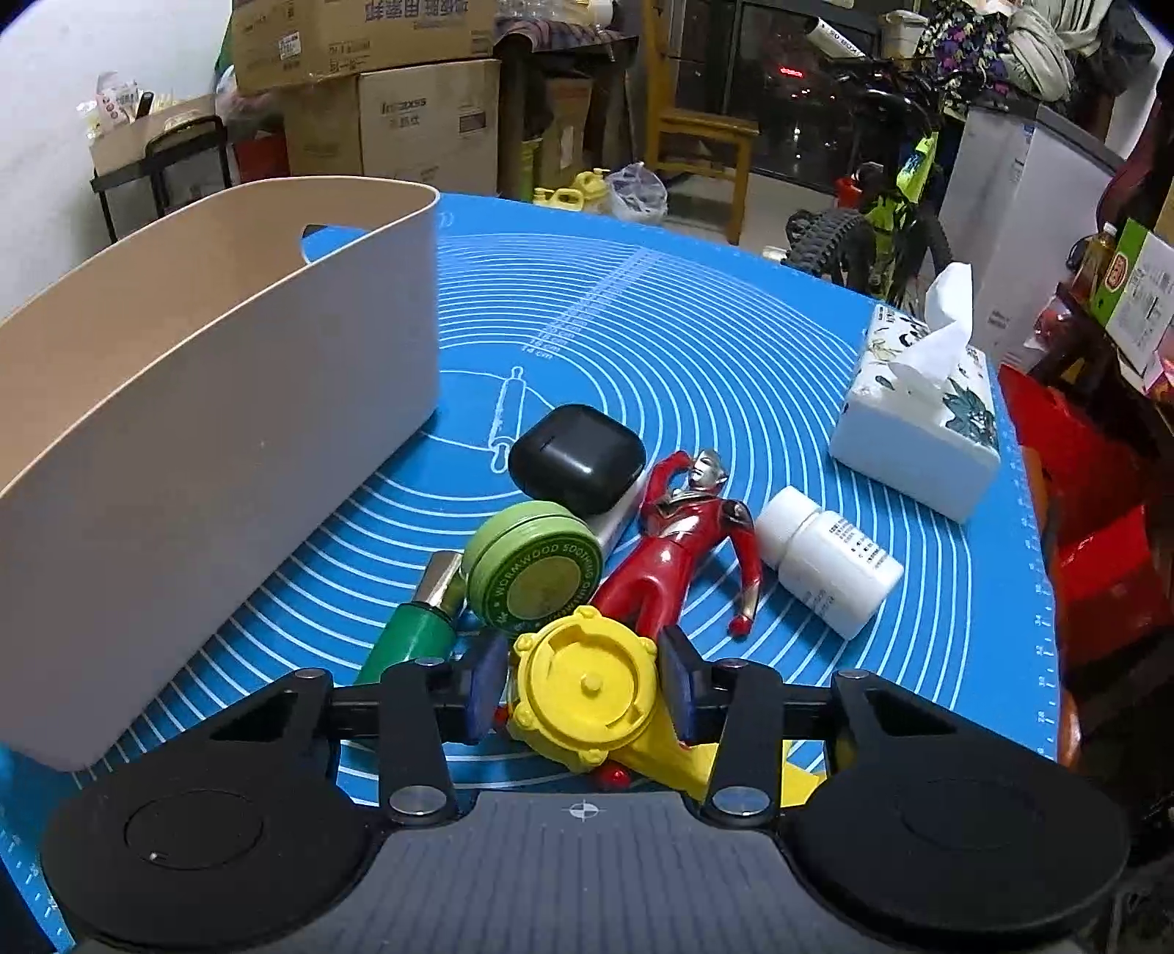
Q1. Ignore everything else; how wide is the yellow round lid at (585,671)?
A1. 0.044 m

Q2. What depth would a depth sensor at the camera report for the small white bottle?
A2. 0.194 m

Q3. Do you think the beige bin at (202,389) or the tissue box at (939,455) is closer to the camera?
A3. The beige bin

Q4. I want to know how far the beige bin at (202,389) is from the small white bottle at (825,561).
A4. 0.222 m

